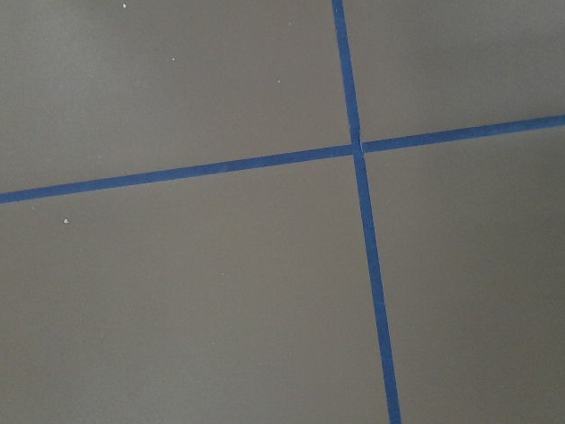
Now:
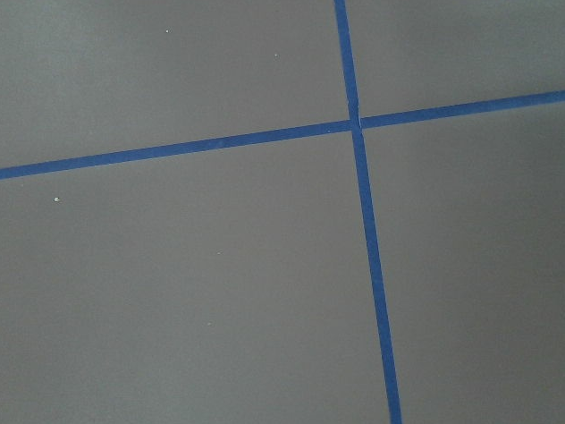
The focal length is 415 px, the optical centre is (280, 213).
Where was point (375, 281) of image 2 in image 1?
[377, 304]
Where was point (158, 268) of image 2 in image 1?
[163, 290]
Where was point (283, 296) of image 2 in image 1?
[287, 318]
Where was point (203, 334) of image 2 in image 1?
[207, 356]
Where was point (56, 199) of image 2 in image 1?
[66, 221]
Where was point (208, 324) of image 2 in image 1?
[212, 346]
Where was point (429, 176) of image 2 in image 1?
[431, 200]
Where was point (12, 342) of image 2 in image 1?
[20, 362]
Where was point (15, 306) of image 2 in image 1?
[24, 327]
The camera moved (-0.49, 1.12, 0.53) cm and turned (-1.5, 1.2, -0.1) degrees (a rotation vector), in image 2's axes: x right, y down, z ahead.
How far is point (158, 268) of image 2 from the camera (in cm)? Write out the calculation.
Same point in image 1: (163, 290)
Lens distortion: small
With the camera's turn undone = (163, 290) rotated by (1.5, -1.2, 0.1) degrees = (154, 279)
Shift in y = 279 - 268 = 11 px
Pixels from centre = 279 - 213 = 66 px
Depth = (focal length * move down - pixels from centre * move ahead) / shift = (415 * 1.12 - 66 * 0.53) / 11 = (464.8 - 34.98) / 11 = 429.82 / 11 = 39.1 cm
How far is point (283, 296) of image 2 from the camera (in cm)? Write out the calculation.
Same point in image 1: (287, 318)
Lens distortion: small
With the camera's turn undone = (287, 318) rotated by (1.5, -1.2, 0.1) degrees = (278, 307)
Shift in y = 307 - 296 = 11 px
Pixels from centre = 307 - 213 = 94 px
Depth = (focal length * move down - pixels from centre * move ahead) / shift = (415 * 1.12 - 94 * 0.53) / 11 = (464.8 - 49.82) / 11 = 414.98 / 11 = 37.7 cm
